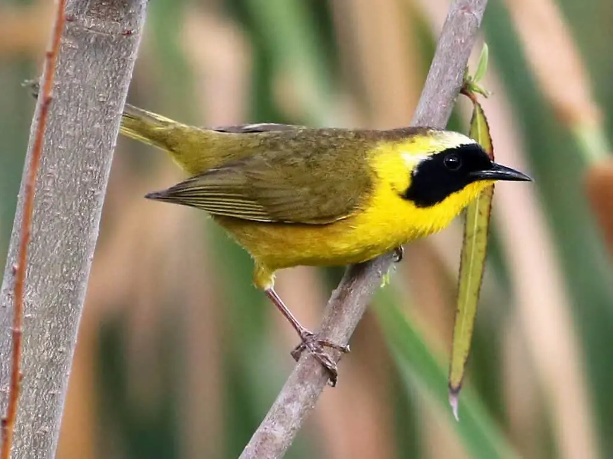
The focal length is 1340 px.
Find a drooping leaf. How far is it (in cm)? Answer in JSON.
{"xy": [470, 264], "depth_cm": 29.6}
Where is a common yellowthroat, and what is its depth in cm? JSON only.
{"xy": [320, 190], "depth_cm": 34.0}
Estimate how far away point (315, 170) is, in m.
0.344
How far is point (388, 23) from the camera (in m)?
0.334
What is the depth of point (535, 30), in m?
0.315
